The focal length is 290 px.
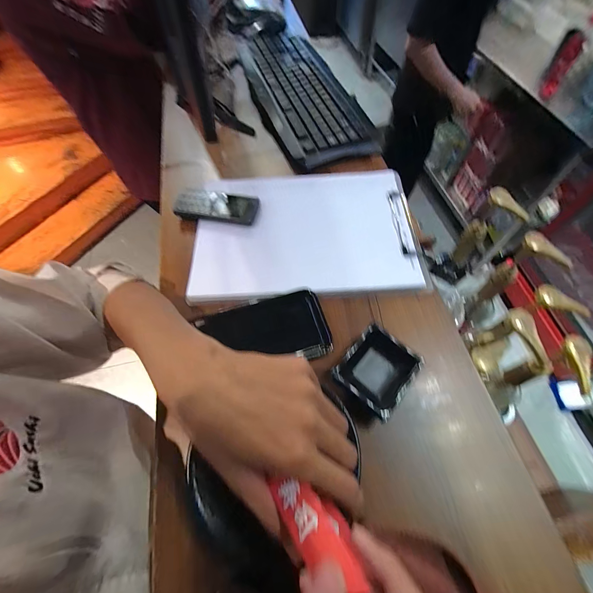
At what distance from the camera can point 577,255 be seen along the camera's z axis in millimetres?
1212

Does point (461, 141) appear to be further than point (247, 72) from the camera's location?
Yes

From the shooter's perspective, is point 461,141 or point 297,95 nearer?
point 297,95

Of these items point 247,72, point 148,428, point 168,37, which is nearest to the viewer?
point 148,428

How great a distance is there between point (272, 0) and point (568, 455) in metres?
1.808

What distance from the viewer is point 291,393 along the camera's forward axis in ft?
0.623

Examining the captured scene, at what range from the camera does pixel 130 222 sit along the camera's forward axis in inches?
82.13

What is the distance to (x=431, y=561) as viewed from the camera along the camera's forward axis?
0.231m

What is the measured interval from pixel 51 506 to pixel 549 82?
1784 millimetres

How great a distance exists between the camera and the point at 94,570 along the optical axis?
0.209 metres

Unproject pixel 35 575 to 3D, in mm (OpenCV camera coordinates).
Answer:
(-154, 166, 172)

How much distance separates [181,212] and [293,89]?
0.336m

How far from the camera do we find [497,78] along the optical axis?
144.4 cm

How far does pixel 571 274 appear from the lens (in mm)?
1254

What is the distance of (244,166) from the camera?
48.9 cm

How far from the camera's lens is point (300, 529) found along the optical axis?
0.163 meters

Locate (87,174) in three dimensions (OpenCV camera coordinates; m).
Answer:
(-1.379, -0.799, 1.965)

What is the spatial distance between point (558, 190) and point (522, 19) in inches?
30.76

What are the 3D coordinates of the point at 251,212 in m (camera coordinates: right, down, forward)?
(-0.064, -0.121, 0.424)

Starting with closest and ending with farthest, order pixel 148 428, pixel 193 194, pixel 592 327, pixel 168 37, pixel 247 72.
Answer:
1. pixel 148 428
2. pixel 193 194
3. pixel 247 72
4. pixel 168 37
5. pixel 592 327

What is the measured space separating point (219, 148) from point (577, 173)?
133.5cm

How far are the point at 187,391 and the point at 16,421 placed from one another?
0.448 feet

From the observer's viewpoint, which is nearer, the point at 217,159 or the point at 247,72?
the point at 217,159
